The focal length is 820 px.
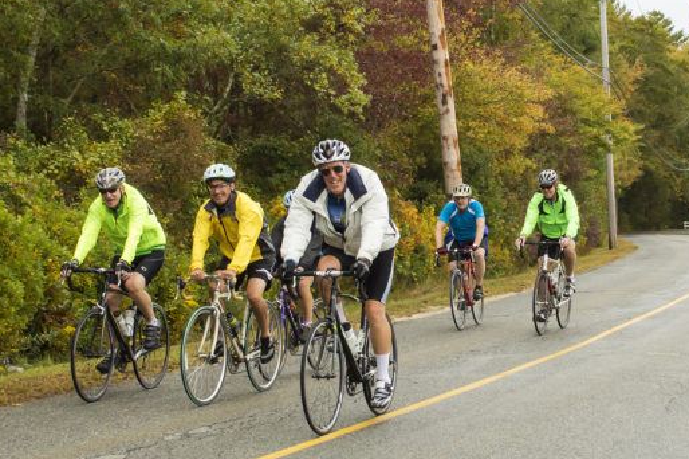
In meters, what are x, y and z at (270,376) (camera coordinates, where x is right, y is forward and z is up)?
(-0.76, 8.51, -1.51)

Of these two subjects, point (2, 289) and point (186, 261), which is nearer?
point (2, 289)

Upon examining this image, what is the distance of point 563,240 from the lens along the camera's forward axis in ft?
39.6

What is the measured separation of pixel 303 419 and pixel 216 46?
33.5 ft

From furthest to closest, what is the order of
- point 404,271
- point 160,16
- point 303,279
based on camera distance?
1. point 404,271
2. point 160,16
3. point 303,279

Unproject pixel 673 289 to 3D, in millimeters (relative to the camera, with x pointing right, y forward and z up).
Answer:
(7795, 19051, -1409)

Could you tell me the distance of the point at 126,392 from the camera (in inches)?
335

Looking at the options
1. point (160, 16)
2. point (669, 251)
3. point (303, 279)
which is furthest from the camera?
point (669, 251)

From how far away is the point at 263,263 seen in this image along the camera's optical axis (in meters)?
8.67

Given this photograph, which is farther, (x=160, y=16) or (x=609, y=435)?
(x=160, y=16)

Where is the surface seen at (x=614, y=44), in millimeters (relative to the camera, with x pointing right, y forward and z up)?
(20092, 60660, 13706)

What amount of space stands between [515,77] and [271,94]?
356 inches

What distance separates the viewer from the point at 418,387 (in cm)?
841

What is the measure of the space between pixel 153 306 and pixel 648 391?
16.7 feet

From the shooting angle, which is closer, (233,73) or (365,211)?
(365,211)

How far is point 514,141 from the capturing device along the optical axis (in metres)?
24.7

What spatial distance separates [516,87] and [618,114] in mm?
22784

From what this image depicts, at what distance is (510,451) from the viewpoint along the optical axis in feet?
19.7

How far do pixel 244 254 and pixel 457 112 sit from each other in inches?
666

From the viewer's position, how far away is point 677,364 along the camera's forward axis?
9.43m

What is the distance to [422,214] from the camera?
21953mm

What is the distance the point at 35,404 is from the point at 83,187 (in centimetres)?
642

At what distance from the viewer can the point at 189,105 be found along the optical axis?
54.5 feet
